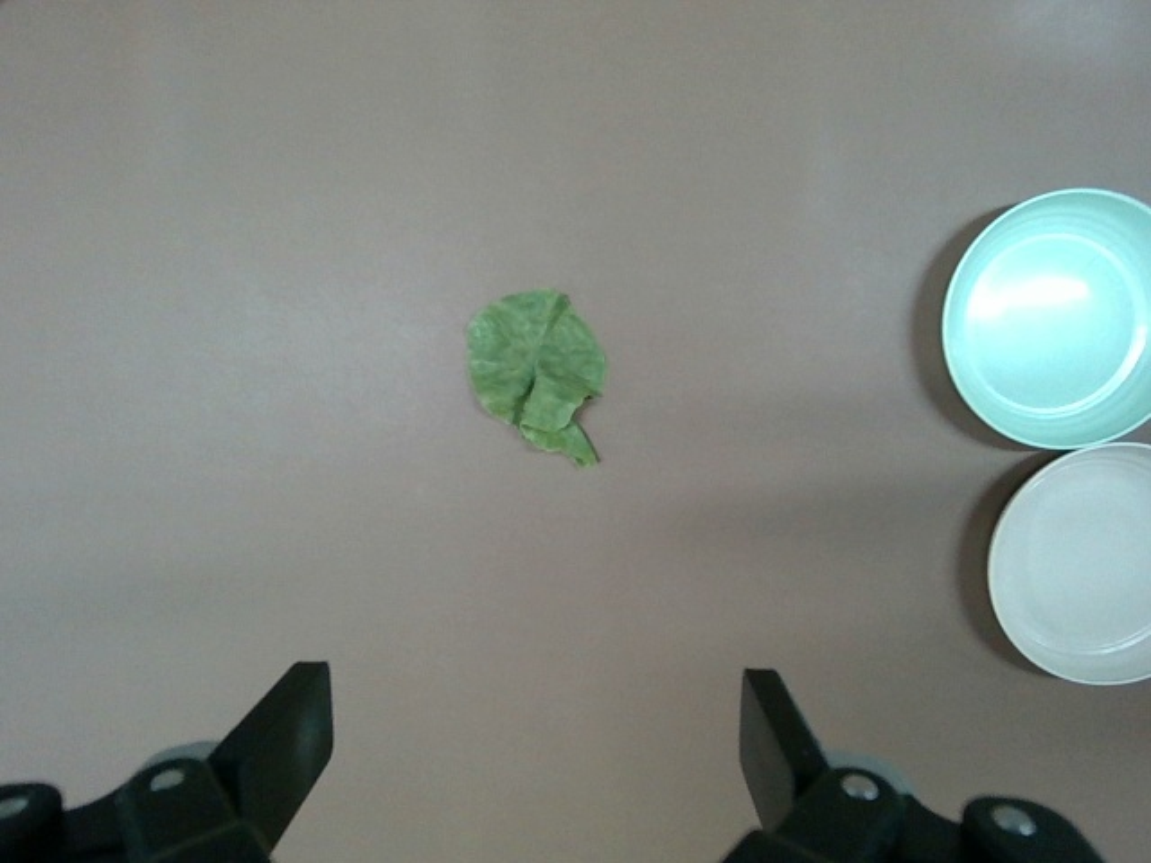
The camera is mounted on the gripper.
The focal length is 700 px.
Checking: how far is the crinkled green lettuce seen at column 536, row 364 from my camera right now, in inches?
Roughly 22.0 inches.

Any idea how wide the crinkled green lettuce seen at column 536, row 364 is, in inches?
Roughly 4.2 inches.

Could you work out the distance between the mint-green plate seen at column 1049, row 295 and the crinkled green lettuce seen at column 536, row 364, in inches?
Roughly 16.2 inches.

